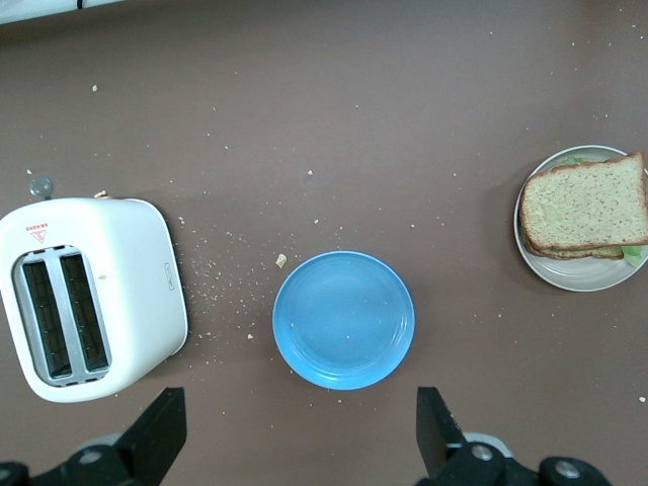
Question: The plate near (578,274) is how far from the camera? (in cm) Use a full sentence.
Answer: The plate near (578,274) lies at roughly 54.7 centimeters from the camera.

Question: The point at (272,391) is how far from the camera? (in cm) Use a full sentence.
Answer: The point at (272,391) lies at roughly 58.1 centimeters from the camera.

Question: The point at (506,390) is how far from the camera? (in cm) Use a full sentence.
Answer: The point at (506,390) lies at roughly 57.0 centimeters from the camera.

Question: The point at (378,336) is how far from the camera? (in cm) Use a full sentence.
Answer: The point at (378,336) lies at roughly 56.1 centimeters from the camera.

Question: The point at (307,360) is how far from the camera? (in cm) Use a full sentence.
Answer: The point at (307,360) lies at roughly 56.4 centimeters from the camera.

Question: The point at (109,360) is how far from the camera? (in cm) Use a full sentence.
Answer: The point at (109,360) lies at roughly 41.4 centimeters from the camera.

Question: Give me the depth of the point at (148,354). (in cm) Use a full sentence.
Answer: From the viewpoint of this photo, the point at (148,354) is 44.7 centimeters away.

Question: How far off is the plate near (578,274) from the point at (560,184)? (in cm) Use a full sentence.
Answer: A string stretched from the point at (560,184) to the plate near (578,274) would measure 13.8 centimeters.

